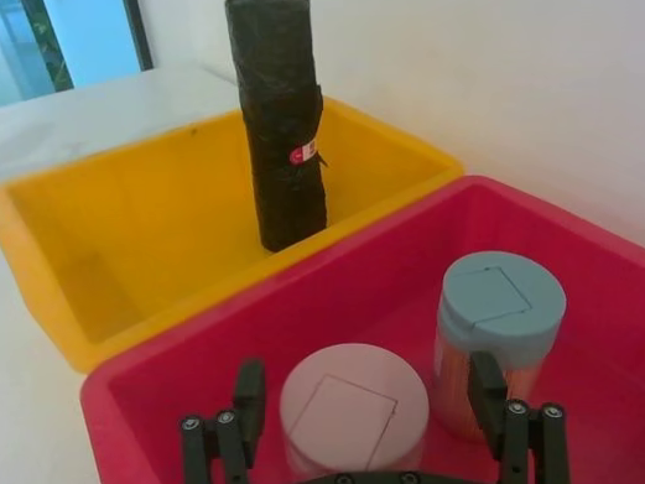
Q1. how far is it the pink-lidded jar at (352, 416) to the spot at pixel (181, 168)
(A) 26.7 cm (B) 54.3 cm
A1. A

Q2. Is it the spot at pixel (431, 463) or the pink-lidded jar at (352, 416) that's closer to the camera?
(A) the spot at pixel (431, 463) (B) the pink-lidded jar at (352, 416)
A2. B

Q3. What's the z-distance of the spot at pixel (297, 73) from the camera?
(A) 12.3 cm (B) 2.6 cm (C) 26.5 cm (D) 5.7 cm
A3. C

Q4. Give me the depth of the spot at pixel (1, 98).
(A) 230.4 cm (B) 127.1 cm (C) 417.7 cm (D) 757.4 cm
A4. A

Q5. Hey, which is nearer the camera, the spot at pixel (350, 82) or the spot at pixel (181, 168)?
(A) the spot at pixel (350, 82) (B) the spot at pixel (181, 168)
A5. B

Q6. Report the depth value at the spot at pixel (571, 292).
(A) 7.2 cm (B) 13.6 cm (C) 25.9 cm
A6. C

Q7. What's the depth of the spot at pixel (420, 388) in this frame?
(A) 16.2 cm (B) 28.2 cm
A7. A

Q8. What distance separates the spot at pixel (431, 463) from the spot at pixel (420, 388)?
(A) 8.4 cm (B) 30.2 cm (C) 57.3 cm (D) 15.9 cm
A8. A

